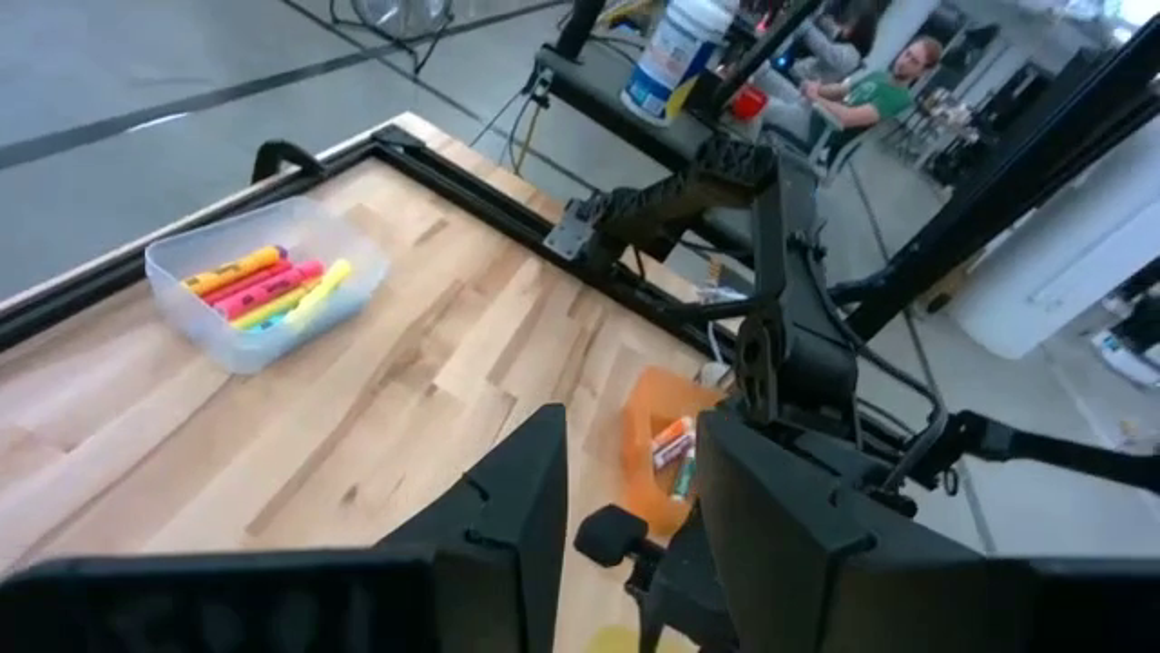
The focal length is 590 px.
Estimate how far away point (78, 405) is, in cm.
42.8
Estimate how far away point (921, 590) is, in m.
0.05
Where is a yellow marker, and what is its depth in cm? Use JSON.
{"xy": [339, 269], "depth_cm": 56.4}
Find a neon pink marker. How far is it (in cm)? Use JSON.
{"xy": [283, 282], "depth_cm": 54.7}
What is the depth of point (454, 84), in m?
2.84
